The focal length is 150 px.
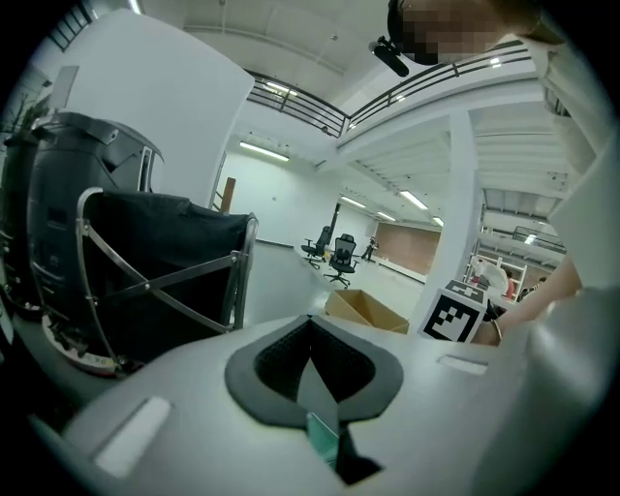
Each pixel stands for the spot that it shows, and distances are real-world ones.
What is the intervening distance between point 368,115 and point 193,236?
3.792 meters

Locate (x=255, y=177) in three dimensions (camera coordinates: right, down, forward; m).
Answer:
(-1.404, -1.749, 3.449)

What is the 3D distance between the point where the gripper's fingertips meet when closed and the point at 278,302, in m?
1.429

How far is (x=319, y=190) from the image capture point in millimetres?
4171

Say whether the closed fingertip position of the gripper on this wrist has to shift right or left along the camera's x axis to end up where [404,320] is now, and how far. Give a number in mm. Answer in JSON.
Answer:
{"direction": "right", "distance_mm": 769}

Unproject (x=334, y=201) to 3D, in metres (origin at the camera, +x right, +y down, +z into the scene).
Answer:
(0.777, -1.372, 4.455)

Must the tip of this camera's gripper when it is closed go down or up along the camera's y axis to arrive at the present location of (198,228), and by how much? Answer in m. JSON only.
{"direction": "up", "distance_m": 0.095}

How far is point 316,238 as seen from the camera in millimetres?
4530

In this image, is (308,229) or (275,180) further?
(308,229)

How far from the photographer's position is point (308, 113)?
2.665 m

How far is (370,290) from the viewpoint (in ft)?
9.965

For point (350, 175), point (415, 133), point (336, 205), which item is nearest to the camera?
point (415, 133)

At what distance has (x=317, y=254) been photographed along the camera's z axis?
3.764 meters

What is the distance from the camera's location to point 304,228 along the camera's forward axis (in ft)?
14.088

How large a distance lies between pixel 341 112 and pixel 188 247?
13.488 ft

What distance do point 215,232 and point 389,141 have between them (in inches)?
99.27

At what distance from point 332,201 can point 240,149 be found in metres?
2.968

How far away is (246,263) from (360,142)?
2766 mm

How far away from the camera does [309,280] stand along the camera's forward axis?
7.503ft

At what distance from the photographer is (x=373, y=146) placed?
202.6 centimetres

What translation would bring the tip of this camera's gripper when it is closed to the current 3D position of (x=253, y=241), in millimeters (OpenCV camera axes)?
(-137, -62, 213)

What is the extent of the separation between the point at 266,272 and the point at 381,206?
462.0cm

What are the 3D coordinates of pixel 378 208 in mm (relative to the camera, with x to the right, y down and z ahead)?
(2448, -1324, 4892)

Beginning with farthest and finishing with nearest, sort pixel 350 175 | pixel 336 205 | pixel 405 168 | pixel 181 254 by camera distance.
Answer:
pixel 336 205 > pixel 350 175 > pixel 405 168 > pixel 181 254

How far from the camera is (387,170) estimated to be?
3.065 metres

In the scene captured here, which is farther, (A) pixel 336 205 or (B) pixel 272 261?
(A) pixel 336 205
